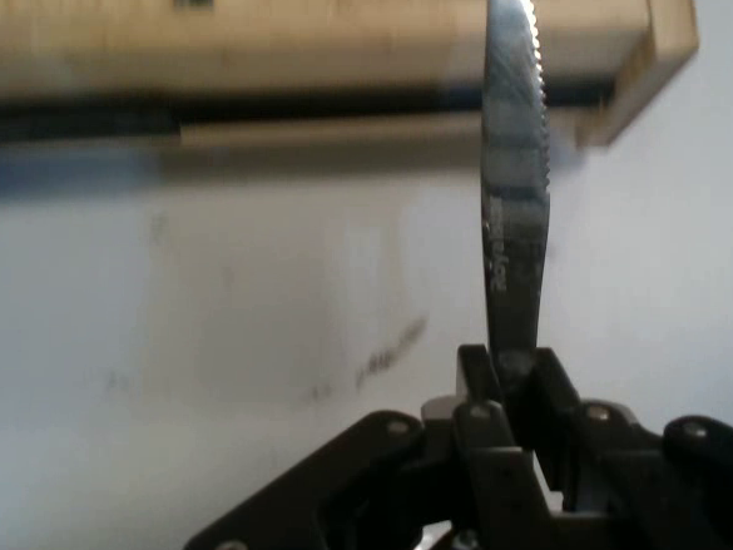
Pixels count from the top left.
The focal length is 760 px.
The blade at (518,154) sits 16cm from the camera.
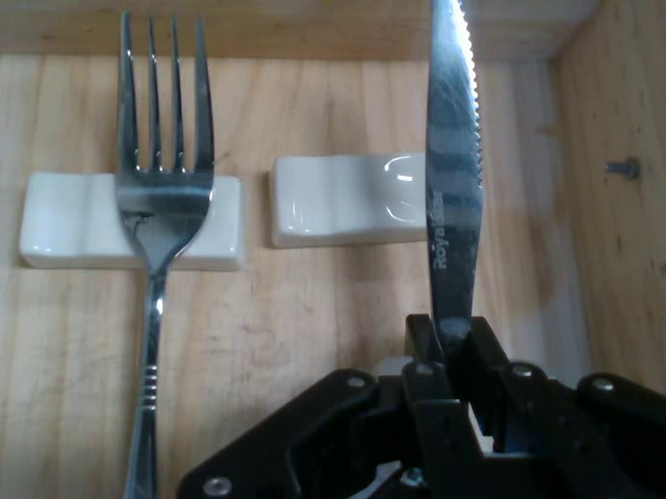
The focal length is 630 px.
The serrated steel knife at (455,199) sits 17cm from the camera.
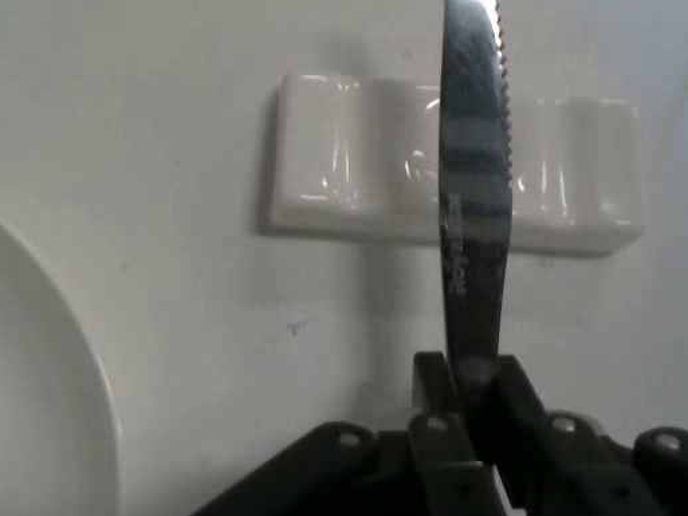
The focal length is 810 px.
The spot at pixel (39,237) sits 22cm from the camera.
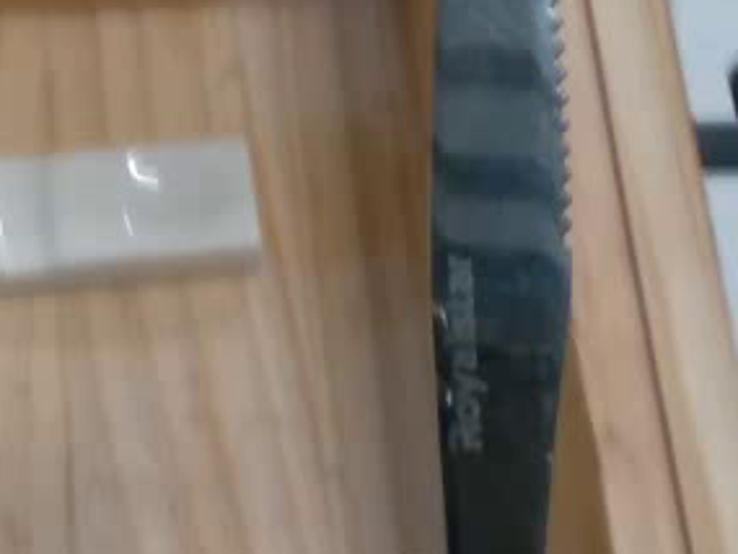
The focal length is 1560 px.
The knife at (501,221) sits 17cm from the camera.
